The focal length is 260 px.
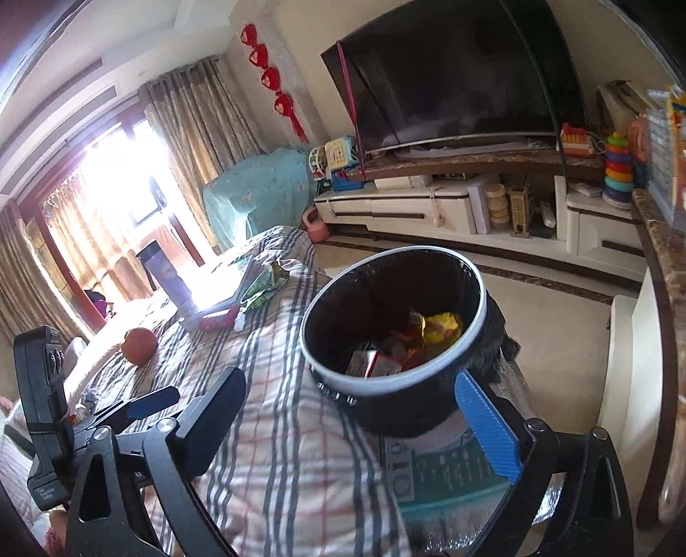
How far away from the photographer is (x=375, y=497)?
0.159m

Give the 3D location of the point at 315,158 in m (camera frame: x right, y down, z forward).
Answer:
(-0.228, -0.934, 1.641)

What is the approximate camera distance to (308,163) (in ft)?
5.705

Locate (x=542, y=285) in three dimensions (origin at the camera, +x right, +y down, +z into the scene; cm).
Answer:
(72.2, -3.2, 79.2)

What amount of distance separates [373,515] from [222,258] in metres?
0.765

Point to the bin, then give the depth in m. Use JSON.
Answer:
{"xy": [412, 377], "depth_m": 0.190}

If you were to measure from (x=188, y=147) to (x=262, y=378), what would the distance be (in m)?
2.627

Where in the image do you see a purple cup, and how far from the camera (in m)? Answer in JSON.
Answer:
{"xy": [167, 274], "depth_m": 0.561}

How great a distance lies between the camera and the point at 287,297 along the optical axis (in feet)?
1.326

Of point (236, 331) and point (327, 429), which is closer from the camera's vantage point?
point (327, 429)

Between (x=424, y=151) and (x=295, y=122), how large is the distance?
121.5 cm

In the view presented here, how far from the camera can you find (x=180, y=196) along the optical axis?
206.5 cm

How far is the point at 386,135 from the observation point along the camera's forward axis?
1248 millimetres

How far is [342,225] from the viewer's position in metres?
1.759

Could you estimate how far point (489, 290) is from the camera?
901 mm

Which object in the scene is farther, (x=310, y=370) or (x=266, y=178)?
(x=266, y=178)

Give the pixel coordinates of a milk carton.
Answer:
(365, 362)

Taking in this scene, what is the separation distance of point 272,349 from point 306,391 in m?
0.097

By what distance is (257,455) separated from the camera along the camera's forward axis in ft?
0.670

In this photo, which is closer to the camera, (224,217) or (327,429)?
(327,429)
